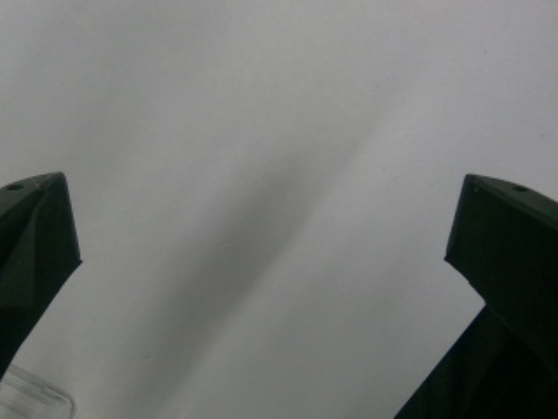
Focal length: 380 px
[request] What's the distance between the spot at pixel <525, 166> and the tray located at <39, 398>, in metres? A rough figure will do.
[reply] 0.24 metres
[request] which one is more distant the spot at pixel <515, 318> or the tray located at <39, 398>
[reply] The tray located at <39, 398>, I'd say.
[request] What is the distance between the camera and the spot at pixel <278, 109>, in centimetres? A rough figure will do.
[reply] It's 15 centimetres away.
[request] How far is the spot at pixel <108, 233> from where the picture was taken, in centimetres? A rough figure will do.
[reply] About 15 centimetres.
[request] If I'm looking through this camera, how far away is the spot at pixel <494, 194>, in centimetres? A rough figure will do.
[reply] Roughly 8 centimetres from the viewpoint.
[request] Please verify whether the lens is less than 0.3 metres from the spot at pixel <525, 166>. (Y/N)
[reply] Y
